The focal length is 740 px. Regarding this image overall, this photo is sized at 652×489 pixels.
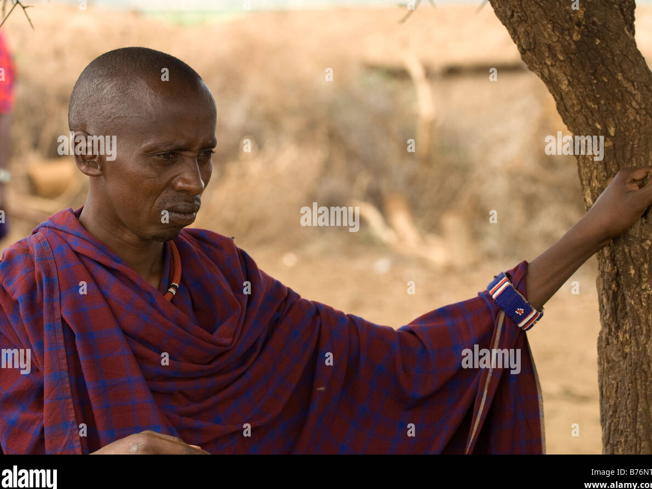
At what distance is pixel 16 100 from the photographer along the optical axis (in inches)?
393

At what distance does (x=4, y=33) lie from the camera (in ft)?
33.7

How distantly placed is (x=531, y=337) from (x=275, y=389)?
4811mm

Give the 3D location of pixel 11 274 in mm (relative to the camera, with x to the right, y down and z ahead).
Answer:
(-800, 76, 1881)

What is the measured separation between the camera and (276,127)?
1024cm

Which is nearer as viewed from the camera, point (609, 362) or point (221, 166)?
point (609, 362)

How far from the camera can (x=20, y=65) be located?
10338 mm

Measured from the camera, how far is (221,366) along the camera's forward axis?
204cm

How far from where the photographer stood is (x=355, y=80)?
10.3 m

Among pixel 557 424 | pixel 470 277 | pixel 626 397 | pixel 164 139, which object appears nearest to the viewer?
pixel 164 139

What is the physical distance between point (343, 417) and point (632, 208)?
1.05 m

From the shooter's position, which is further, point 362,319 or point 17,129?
point 17,129

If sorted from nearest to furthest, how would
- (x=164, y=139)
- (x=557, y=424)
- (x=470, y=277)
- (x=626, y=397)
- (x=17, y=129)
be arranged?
(x=164, y=139), (x=626, y=397), (x=557, y=424), (x=470, y=277), (x=17, y=129)

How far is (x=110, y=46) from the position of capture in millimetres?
11043

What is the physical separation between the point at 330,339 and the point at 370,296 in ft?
17.4

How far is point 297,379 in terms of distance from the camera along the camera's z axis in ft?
7.24

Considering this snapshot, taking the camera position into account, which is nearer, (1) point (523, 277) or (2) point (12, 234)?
(1) point (523, 277)

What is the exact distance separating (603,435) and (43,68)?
32.1ft

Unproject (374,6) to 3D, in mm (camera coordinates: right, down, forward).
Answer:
(859, -4180, 12941)

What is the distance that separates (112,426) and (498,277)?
3.88 feet

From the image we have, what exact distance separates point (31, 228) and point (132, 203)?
24.8 feet

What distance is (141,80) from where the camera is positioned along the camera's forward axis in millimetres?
1911

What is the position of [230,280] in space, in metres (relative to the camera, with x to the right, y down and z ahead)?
(-0.29, 0.11, 2.27)
